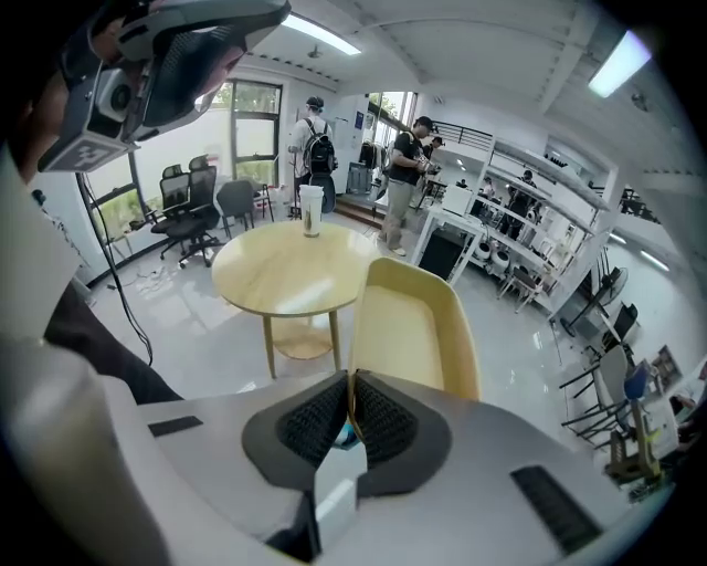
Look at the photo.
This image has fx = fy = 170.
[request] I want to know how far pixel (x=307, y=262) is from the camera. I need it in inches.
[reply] 20.5 inches.
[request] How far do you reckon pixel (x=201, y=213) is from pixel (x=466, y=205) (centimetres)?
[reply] 267.2 centimetres.
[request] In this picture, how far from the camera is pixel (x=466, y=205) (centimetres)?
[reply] 135.6 centimetres.
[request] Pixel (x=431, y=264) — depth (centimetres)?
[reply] 186.4 centimetres.
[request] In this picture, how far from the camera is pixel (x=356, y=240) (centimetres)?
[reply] 69.3 centimetres.
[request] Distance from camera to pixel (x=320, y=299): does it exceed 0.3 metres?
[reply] Yes.
